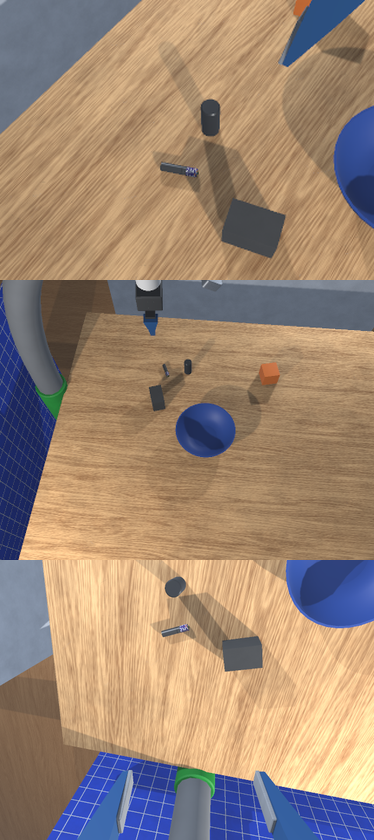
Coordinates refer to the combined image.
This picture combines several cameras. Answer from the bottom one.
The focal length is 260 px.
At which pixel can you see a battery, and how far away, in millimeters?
(175, 630), 407 millimeters

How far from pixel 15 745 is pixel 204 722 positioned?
148.7 cm

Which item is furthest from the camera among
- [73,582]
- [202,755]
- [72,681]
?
[202,755]

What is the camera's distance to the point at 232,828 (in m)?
0.693

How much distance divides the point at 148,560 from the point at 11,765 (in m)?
1.739

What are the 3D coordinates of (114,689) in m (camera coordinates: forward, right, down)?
(0.485, -0.135, -0.020)

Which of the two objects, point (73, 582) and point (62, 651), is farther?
point (62, 651)

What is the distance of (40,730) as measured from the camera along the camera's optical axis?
1.447m

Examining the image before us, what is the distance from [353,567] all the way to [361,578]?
0.72 inches

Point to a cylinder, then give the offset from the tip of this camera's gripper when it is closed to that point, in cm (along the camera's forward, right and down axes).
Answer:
[175,587], offset (17.5, -1.9, -19.5)

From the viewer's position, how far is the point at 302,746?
19.72 inches

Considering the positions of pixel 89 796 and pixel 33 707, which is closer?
pixel 89 796

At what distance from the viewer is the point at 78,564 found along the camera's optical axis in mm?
385

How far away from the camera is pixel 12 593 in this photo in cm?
73.2

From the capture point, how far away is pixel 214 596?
0.387 metres

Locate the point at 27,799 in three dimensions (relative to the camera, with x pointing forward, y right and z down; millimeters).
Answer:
(1773, -1094, 689)

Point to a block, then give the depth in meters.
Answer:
(242,654), 0.377 meters

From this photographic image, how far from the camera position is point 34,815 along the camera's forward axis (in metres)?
1.852

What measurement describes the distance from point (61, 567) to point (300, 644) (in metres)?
0.386

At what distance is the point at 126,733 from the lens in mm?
534
